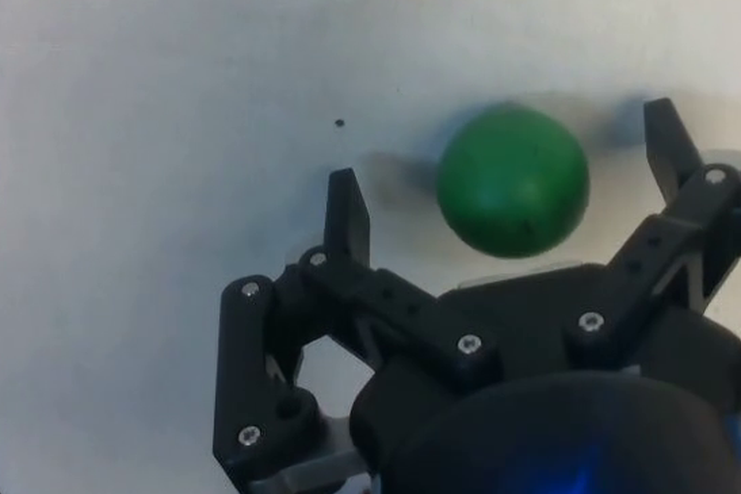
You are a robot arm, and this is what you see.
The green ball measures 4.1 centimetres across.
